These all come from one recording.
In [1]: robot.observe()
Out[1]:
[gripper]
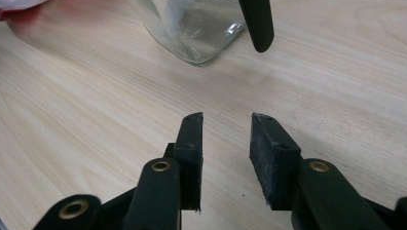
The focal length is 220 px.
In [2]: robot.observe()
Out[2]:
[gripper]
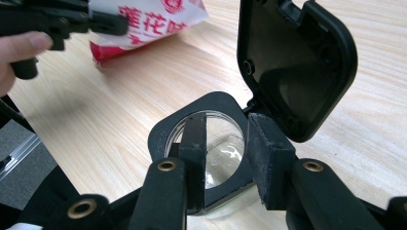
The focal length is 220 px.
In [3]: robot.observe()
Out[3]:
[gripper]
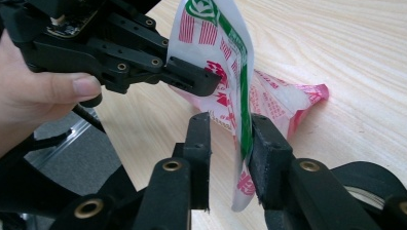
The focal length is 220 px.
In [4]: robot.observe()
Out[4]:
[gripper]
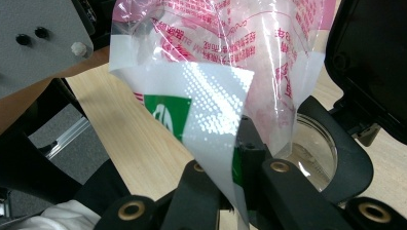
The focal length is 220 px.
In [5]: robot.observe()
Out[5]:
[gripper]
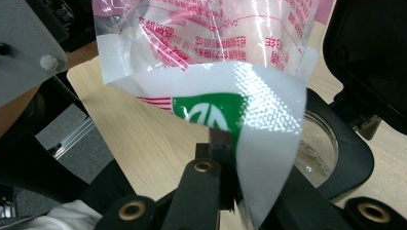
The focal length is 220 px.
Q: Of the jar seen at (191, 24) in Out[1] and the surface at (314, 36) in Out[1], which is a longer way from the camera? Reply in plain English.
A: The farther one is the jar seen at (191, 24) in Out[1].
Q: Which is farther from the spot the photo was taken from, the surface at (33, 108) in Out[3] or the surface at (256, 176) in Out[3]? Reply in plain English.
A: The surface at (33, 108) in Out[3], I'd say.
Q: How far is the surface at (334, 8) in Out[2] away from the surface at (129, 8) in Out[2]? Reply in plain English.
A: The distance is about 24.9 cm.
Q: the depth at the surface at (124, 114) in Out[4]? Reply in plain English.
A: It's 31.6 cm away.
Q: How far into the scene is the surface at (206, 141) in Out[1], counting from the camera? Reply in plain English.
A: It's roughly 14.6 cm from the lens.
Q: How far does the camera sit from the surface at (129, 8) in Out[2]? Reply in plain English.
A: Its depth is about 25.3 cm.
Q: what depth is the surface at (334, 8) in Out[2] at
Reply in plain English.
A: Roughly 27.6 cm from the viewpoint.
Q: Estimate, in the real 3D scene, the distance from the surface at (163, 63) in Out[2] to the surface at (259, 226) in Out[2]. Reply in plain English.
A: Estimated: 23.5 cm.
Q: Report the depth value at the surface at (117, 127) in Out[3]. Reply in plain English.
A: It's 32.0 cm away.
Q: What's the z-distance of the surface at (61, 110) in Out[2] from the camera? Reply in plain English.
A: 33.4 cm, roughly.
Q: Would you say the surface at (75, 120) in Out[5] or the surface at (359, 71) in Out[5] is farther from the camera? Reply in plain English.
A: My answer is the surface at (75, 120) in Out[5].
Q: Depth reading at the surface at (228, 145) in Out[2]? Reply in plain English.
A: Close to 23.4 cm.
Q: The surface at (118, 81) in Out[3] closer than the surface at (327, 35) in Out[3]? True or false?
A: True
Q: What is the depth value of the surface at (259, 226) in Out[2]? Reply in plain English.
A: Approximately 19.3 cm.
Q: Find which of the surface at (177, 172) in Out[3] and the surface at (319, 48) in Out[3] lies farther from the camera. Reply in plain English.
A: The surface at (319, 48) in Out[3] is more distant.
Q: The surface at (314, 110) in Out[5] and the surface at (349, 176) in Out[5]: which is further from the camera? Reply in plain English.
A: I think the surface at (314, 110) in Out[5].
